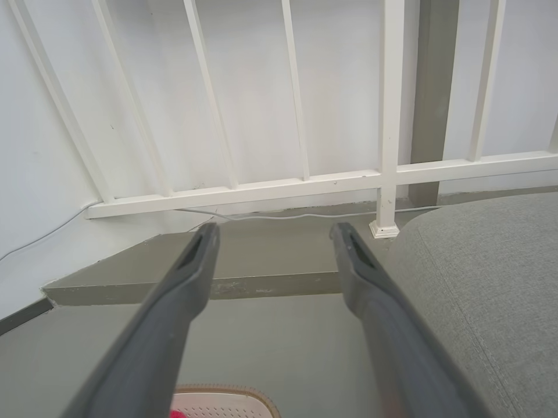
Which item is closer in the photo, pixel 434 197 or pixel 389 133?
pixel 389 133

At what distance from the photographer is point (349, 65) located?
80.7 cm

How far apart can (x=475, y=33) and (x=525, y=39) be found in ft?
0.399

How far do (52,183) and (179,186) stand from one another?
1.172 feet

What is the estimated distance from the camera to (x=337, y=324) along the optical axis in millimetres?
637

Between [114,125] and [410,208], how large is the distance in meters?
0.906

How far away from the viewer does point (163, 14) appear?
2.441 feet

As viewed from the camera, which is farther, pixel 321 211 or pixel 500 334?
pixel 321 211

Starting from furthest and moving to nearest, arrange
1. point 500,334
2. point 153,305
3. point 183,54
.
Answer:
1. point 183,54
2. point 500,334
3. point 153,305

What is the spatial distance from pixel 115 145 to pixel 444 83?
36.63 inches

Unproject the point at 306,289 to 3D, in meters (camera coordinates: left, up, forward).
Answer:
(-0.067, -0.200, 0.712)

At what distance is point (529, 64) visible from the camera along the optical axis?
719 millimetres

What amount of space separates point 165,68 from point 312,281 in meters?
0.730

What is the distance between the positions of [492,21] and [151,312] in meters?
0.766

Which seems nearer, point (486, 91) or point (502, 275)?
point (502, 275)

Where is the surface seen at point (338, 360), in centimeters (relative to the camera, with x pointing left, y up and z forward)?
(-11.8, -30.0, 56.6)

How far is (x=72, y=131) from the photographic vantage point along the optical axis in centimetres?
68.9

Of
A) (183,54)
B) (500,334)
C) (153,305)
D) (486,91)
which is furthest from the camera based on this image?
(183,54)

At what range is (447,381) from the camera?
5.7 centimetres

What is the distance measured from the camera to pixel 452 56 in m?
0.732

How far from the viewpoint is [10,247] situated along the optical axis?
2.316 ft

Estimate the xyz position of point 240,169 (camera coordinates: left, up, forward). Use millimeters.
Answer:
(131, 137, 984)

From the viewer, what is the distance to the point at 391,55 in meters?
0.581
